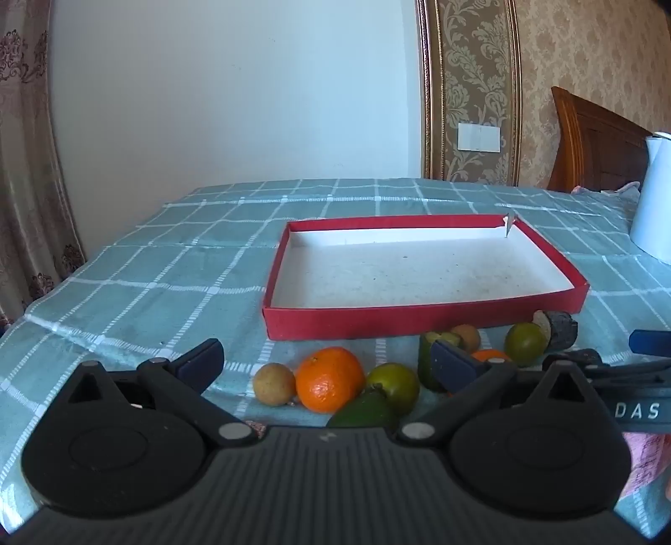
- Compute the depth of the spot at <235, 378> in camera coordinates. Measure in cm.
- It's about 21.3 cm away.
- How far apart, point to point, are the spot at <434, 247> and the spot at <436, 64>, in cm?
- Best guess: 70.4 cm.
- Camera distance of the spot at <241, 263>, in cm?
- Around 37.3 cm.
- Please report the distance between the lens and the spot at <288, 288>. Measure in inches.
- I'd say 12.4 in.
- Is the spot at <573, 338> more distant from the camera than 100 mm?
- yes
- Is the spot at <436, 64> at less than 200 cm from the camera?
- yes
